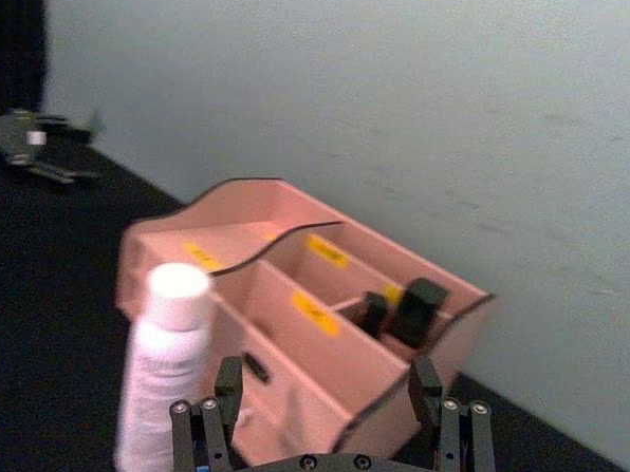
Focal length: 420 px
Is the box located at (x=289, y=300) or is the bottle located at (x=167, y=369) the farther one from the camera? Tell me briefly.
the box
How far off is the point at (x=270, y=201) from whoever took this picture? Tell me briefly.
Approximately 50.7 cm.
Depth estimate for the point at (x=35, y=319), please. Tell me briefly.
I'd estimate 37.2 cm.
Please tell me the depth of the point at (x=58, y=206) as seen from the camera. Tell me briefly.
Around 58.2 cm.
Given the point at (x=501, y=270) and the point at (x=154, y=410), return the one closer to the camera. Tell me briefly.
The point at (x=154, y=410) is closest.
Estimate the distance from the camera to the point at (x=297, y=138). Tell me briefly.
Roughly 56.8 cm from the viewpoint.
